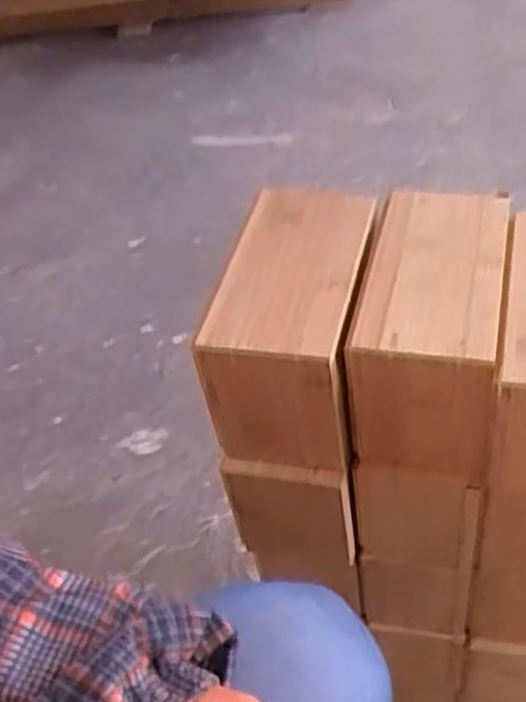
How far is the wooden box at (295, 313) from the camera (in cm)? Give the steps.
Edge pixels: (295, 187), (261, 463)
True span: about 17.4 cm
Span in pixels = sqrt((295 - 261)^2 + (463 - 187)^2) = 278 px
Focal length: about 810 px
Depth = focal length * true span / span in pixels = 810 * 17.4 / 278 = 50.7 cm
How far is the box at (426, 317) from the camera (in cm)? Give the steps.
Edge pixels: (439, 193), (413, 469)
True span: about 17.2 cm
Span in pixels = sqrt((439 - 413)^2 + (469 - 193)^2) = 277 px
Depth = focal length * true span / span in pixels = 810 * 17.2 / 277 = 50.3 cm
